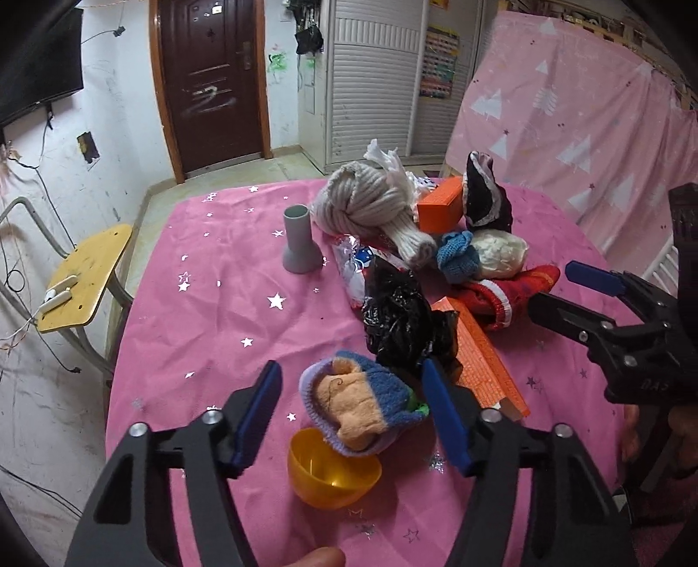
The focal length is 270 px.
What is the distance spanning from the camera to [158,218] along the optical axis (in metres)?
1.528

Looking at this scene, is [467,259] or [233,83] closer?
[467,259]

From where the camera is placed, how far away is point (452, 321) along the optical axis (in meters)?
0.125

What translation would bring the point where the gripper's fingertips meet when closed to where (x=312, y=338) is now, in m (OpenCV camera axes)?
(-0.024, -0.008, 0.038)

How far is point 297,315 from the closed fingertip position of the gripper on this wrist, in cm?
6.5

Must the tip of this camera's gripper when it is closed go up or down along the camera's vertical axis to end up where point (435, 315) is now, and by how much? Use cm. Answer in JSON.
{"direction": "up", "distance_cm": 2.6}

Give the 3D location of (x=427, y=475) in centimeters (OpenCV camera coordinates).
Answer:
(4.1, 9.4, 11.5)

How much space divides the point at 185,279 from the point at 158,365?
0.260ft

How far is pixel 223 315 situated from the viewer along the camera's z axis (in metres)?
0.175

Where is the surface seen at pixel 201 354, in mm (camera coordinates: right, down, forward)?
(-98, 37, 154)

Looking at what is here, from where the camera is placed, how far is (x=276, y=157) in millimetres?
2127

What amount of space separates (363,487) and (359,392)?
0.042 m

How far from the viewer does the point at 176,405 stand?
13.0 centimetres

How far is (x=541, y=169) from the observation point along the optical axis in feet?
3.353

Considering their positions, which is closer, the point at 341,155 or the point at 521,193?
the point at 521,193

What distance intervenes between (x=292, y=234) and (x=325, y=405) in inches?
4.84

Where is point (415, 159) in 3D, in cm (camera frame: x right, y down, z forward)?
(56.2, -120.0, 207.3)

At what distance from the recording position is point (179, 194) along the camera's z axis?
1.734m

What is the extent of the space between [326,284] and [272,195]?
14.5 centimetres

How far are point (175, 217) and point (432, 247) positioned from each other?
0.901 ft

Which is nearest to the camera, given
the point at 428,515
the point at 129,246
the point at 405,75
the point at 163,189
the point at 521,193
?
the point at 428,515

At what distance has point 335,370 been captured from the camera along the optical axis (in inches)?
4.61

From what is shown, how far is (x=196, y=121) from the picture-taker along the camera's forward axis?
1.586 metres

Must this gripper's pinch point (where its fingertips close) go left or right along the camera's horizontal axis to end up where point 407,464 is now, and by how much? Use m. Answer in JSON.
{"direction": "right", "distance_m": 0.030}

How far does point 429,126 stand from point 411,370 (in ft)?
7.935

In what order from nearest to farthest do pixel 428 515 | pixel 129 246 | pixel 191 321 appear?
pixel 428 515
pixel 191 321
pixel 129 246

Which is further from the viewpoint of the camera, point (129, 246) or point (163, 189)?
point (163, 189)
